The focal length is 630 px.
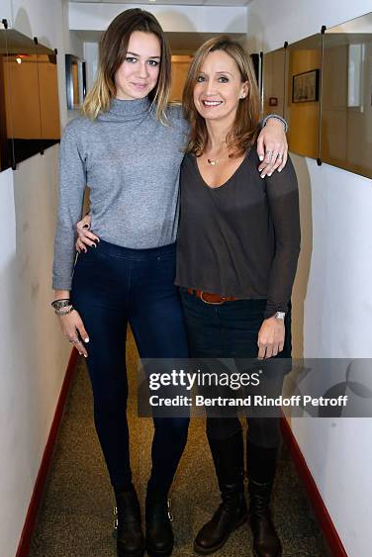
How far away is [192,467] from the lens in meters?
2.80

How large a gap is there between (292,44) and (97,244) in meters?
1.40

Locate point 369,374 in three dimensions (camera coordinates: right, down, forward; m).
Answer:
(0.55, 0.29, 1.88)

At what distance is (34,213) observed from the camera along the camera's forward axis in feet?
8.98

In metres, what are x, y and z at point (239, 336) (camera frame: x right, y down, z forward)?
(0.17, 0.19, 2.02)

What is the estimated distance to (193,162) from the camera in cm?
198

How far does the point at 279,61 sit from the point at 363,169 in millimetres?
1383

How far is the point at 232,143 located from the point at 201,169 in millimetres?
125

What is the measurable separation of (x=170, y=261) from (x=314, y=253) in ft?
2.39

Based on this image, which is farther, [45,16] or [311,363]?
[45,16]

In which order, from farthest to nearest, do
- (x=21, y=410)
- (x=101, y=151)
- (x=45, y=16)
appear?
(x=45, y=16) > (x=21, y=410) > (x=101, y=151)

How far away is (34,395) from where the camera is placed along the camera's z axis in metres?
2.57

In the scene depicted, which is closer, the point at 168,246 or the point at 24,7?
the point at 168,246

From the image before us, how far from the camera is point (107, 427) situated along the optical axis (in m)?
2.21

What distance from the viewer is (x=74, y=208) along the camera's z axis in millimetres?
1979

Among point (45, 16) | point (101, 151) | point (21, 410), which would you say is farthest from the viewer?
point (45, 16)

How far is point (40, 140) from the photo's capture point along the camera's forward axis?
9.63 ft

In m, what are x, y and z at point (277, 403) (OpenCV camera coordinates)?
(0.32, 0.43, 2.18)

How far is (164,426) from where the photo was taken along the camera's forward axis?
214 cm

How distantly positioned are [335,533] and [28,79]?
2123 millimetres

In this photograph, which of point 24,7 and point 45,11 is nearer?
point 24,7

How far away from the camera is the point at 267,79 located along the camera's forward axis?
3.39 metres

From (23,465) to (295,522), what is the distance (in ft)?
3.50
